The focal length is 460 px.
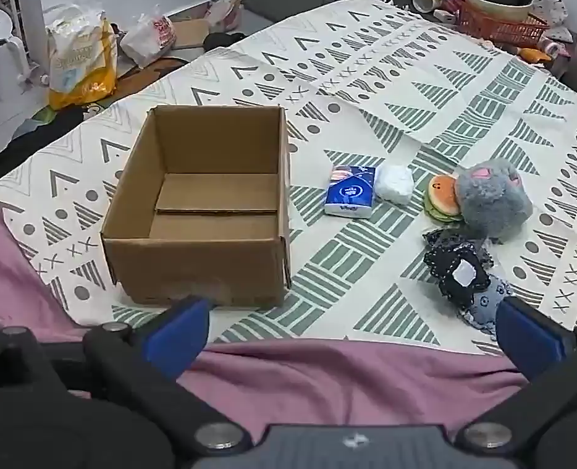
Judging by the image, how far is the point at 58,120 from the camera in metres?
1.094

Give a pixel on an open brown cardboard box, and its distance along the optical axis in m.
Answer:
(202, 212), 0.505 m

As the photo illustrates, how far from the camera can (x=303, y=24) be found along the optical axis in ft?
2.636

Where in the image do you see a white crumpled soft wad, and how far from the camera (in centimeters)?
(396, 184), 50.7 centimeters

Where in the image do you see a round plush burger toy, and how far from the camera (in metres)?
[443,198], 0.494 metres

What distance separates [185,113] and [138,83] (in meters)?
1.054

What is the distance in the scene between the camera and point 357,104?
2.156 ft

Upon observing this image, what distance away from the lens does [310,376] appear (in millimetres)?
388

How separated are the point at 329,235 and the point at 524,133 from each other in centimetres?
37.4

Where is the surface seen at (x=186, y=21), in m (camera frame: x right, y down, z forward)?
(-0.410, -0.792, 1.586)

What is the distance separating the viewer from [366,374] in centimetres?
37.1

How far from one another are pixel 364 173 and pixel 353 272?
0.131 metres

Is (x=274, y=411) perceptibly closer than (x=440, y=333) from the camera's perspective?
Yes

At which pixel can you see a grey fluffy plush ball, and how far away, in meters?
[495, 199], 0.442 meters

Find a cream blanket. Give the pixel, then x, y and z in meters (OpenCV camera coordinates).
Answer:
[421,101], at (0.204, -0.207, 0.671)

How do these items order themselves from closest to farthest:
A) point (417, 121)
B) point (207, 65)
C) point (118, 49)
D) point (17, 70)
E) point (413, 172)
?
point (413, 172), point (417, 121), point (207, 65), point (17, 70), point (118, 49)

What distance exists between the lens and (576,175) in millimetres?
575

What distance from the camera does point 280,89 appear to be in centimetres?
65.8

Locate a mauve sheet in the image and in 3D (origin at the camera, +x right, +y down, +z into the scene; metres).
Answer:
(347, 372), at (0.048, 0.118, 0.378)

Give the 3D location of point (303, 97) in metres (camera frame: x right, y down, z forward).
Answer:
(0.019, -0.197, 0.643)

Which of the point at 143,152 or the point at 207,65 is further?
the point at 207,65

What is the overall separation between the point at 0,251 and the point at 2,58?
1.129m

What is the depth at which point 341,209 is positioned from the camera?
0.501 metres
